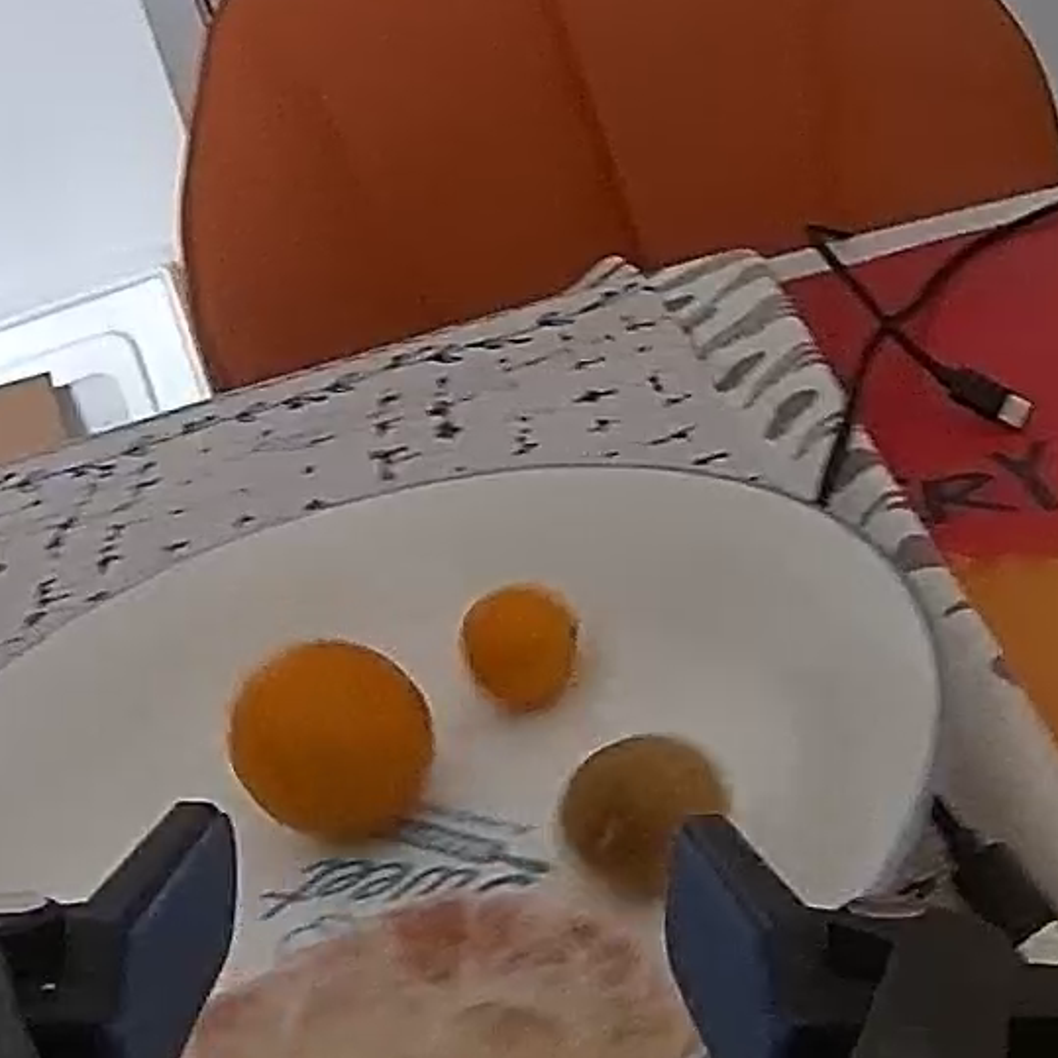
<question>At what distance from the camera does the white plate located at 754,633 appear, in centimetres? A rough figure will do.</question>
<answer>Estimated at 26 centimetres.</answer>
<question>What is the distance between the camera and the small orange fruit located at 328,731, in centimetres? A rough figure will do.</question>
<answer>Around 27 centimetres.</answer>
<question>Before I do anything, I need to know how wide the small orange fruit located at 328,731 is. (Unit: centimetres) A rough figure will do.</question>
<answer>Maybe 4 centimetres.</answer>
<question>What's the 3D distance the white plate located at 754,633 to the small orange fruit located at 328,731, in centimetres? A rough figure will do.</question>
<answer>Roughly 8 centimetres.</answer>
